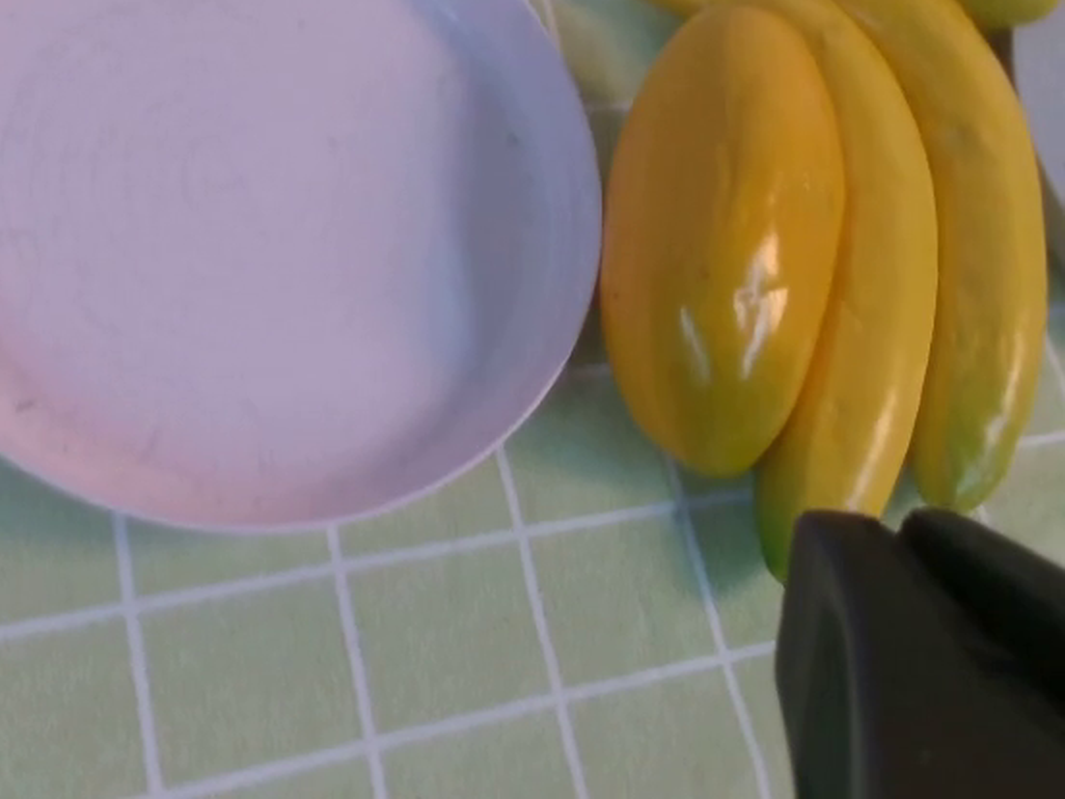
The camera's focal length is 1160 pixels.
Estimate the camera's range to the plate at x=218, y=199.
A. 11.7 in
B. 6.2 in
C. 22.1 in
A
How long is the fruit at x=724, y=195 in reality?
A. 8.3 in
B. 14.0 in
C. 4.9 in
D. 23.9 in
C
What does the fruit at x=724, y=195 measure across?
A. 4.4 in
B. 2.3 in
B
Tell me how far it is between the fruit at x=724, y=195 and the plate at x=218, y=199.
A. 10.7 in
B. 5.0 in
B
